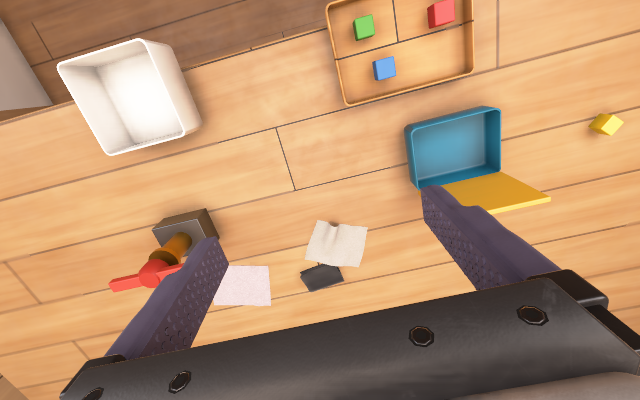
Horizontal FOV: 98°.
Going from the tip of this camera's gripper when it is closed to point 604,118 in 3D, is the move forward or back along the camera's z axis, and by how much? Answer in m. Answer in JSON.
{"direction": "forward", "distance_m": 0.309}

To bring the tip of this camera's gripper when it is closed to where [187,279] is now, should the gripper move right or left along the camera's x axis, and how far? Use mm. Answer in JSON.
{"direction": "left", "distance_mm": 56}

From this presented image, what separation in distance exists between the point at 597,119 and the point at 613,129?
27mm

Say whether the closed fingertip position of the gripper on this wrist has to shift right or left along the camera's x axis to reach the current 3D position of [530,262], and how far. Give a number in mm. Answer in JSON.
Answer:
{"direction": "right", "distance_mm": 61}

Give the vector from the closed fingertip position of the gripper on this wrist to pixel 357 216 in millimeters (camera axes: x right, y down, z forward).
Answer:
(74, 17, 396)

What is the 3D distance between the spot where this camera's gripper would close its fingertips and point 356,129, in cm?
36.1

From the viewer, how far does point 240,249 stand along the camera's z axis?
57.5 centimetres

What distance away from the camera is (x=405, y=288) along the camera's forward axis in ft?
2.039

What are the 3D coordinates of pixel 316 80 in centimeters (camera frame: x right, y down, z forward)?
(-0.6, -19.2, 44.8)

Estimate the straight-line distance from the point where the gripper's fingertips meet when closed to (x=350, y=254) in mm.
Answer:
445

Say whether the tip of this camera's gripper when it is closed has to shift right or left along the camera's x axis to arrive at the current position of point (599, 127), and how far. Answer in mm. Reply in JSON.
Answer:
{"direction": "right", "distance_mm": 463}

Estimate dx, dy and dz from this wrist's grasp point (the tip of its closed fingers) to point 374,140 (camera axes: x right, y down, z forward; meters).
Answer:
(0.096, -0.119, 0.336)

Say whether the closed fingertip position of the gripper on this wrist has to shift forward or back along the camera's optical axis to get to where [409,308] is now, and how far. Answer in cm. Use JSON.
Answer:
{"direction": "back", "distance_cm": 9.1}

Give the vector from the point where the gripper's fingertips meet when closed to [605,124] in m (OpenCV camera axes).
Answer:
(0.467, -0.139, 0.304)

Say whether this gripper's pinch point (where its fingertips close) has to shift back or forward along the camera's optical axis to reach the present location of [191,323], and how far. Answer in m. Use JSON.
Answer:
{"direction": "back", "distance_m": 0.037}

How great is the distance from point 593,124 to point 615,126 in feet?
0.088

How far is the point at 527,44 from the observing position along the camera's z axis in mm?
431

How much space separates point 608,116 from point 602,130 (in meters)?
0.023

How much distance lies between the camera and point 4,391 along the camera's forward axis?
31.88 inches

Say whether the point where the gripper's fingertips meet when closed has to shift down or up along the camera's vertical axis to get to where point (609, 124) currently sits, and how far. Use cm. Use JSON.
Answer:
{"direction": "up", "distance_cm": 13.9}
